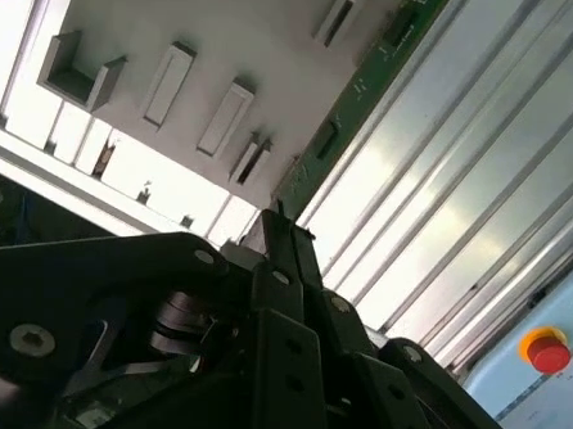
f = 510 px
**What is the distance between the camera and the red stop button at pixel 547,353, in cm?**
39.6

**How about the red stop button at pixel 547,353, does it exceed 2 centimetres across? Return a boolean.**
True

